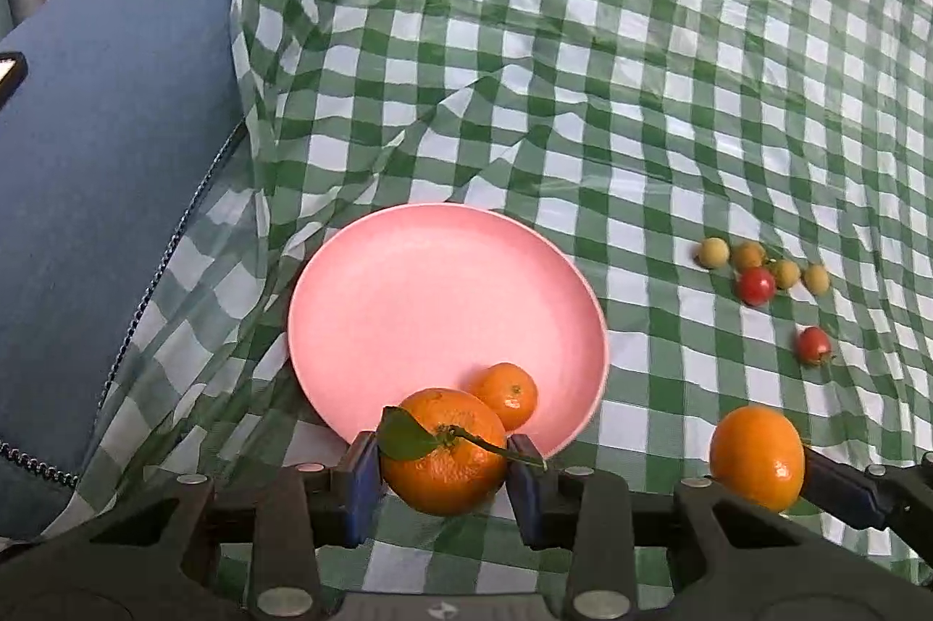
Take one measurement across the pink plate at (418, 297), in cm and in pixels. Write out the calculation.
Real size ≈ 19.8 cm
Edges: (289, 312), (606, 339)
Apparent size = √((606 - 289)² + (339 - 312)²) = 318 px
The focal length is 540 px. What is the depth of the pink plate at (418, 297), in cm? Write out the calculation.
Depth = focal length · real size / apparent size = 540 · 19.8 / 318 = 33.6 cm
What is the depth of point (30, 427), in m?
0.184
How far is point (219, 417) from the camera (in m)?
0.279
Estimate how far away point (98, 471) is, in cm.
21.8
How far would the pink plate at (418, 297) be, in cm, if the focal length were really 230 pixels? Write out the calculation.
Depth = focal length · real size / apparent size = 230 · 19.8 / 318 = 14.3 cm
